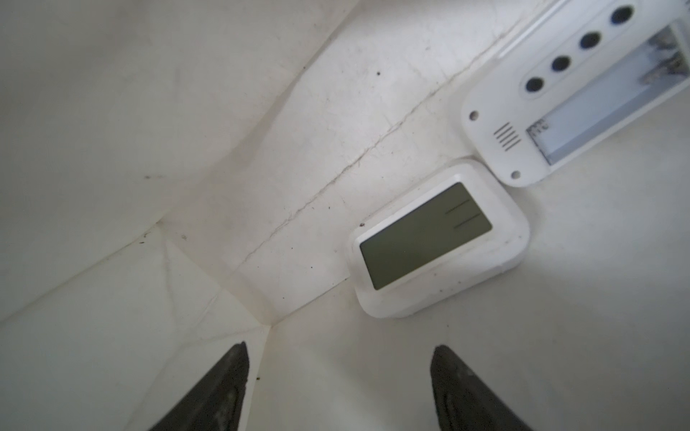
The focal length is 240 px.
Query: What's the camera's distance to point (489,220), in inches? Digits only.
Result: 5.2
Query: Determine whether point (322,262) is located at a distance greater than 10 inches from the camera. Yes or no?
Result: no
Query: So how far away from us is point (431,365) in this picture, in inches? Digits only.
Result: 3.8
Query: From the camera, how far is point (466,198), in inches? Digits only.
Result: 5.6
